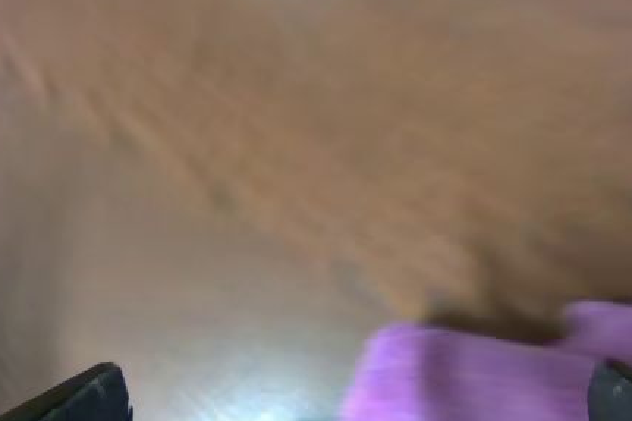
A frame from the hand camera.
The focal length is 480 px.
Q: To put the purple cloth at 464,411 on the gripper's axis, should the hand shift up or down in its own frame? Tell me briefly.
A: Move the gripper down.
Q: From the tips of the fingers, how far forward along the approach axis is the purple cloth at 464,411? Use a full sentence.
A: Along the gripper's pointing direction, the purple cloth at 464,411 lies ahead of the fingertips by 54 mm.
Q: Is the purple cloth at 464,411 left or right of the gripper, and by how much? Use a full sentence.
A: The lateral offset of the purple cloth at 464,411 from the gripper fingertips is 40 mm to the right.
